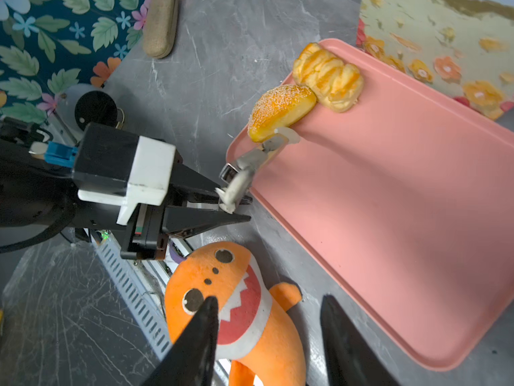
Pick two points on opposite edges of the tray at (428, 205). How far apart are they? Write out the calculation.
Actual span ≈ 27.4 cm
Opposite edges: (355, 300), (462, 105)
Span in the image = sqrt((462 - 355)^2 + (300 - 105)^2) = 222 px
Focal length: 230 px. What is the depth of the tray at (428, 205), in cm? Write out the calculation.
Depth = focal length * actual span / span in the image = 230 * 27.4 / 222 = 28.4 cm
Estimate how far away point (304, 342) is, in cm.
8.1
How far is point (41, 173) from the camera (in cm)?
16.3
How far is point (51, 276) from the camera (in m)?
0.425
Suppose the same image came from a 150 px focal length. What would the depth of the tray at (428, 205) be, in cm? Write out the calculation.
Depth = focal length * actual span / span in the image = 150 * 27.4 / 222 = 18.5 cm
